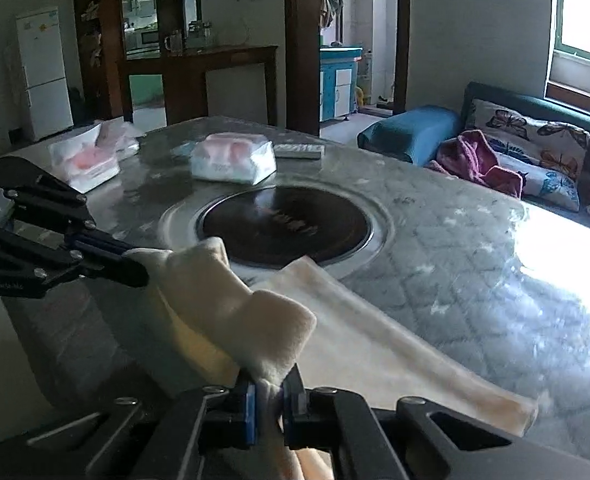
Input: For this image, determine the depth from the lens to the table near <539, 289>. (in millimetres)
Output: 437
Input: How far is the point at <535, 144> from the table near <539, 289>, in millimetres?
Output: 1560
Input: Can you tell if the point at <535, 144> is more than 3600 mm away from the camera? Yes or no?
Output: no
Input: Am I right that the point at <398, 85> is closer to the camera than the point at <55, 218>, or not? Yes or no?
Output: no
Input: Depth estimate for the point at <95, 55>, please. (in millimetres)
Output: 4006
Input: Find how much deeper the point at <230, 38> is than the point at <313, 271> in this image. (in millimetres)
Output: 2458
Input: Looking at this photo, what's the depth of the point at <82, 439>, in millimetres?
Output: 66
